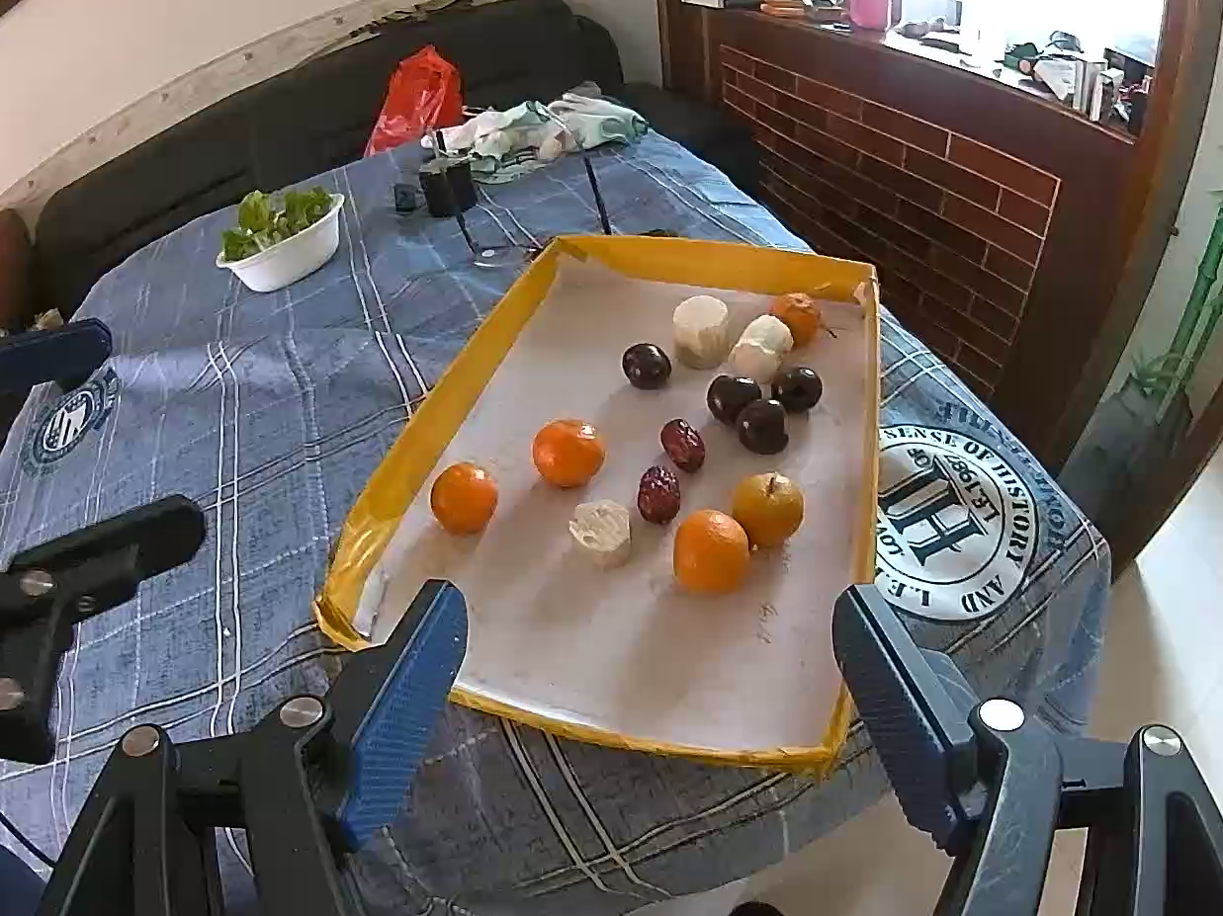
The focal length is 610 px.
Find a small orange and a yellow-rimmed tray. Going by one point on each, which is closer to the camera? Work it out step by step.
Small orange: at (566, 453), depth ≈ 30.3 cm
Yellow-rimmed tray: at (620, 658), depth ≈ 25.2 cm
Depths: 25.2 < 30.3
Answer: yellow-rimmed tray
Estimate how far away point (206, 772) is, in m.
0.062
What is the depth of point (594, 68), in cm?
157.1
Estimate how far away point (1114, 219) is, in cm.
63.4
